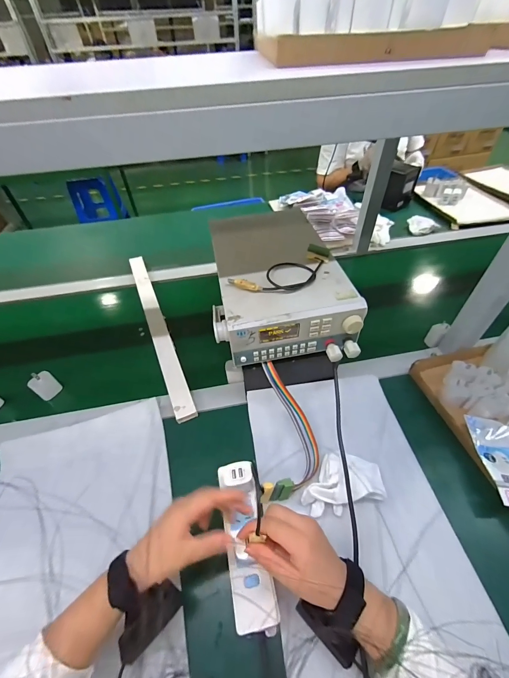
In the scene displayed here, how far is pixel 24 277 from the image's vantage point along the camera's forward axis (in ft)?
3.255

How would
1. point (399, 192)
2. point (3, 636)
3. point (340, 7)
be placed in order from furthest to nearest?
point (399, 192) → point (3, 636) → point (340, 7)

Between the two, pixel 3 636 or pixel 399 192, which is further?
pixel 399 192

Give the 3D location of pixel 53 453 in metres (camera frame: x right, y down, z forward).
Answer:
(-0.345, 0.198, 0.497)

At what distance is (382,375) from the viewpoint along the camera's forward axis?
1.924 ft

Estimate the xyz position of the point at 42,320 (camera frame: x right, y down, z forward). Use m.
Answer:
(-0.699, -0.062, 0.952)

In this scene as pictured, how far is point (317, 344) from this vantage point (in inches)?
18.81

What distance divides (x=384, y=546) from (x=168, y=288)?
2.429ft

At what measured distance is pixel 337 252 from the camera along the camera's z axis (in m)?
0.916

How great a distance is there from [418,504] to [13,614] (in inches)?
22.74

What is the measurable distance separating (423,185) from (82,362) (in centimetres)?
132.8

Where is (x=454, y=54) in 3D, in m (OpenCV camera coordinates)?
(0.223, -0.318, 0.323)

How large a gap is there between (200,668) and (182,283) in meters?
0.741

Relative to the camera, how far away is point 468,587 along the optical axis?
367 mm

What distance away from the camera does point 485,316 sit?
51.1cm

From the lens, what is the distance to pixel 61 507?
18.07 inches

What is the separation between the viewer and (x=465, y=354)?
22.50 inches

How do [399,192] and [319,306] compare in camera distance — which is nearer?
[319,306]

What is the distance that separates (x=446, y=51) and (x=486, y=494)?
59.3 cm

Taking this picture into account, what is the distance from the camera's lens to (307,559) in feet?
1.048

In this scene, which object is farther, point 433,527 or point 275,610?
point 433,527

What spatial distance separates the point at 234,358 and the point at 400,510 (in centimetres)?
33.8

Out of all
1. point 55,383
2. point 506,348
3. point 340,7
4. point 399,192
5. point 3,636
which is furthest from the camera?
point 399,192
